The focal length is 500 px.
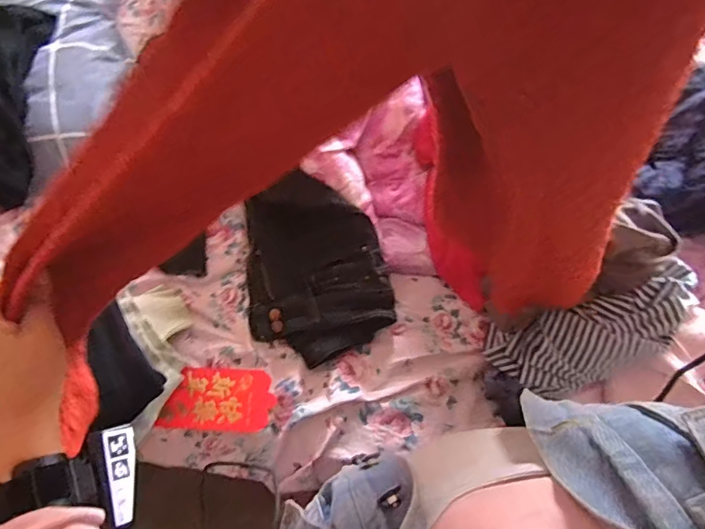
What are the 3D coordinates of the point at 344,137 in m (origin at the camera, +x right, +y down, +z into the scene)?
(-0.013, -0.192, 0.756)

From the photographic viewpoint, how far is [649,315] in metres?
0.671

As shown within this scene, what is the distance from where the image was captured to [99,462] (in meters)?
0.328

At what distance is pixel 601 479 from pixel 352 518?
0.411 feet

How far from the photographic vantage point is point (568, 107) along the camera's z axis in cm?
30.7

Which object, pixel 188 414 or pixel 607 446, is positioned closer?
pixel 607 446

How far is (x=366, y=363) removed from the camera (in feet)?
2.450

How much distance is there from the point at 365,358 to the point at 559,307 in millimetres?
276

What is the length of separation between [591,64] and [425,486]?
24.7cm

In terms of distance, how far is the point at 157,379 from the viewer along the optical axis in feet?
2.065

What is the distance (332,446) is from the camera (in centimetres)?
69.6

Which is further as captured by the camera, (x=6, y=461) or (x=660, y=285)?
(x=660, y=285)

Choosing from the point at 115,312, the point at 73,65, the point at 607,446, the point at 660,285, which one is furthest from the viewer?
the point at 73,65

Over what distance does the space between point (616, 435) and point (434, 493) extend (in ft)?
0.329

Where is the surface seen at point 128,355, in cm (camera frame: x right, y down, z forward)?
(-28.7, 11.7, 61.4)

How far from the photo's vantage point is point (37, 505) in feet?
0.914

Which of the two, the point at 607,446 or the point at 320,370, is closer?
the point at 607,446

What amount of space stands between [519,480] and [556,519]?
35 mm

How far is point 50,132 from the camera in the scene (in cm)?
72.1

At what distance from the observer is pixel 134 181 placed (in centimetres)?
28.0

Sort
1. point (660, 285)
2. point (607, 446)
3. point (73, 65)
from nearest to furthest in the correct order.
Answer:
point (607, 446) < point (660, 285) < point (73, 65)

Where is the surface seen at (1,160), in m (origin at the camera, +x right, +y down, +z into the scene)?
(-0.532, -0.158, 0.707)

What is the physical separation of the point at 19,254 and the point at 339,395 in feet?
1.571
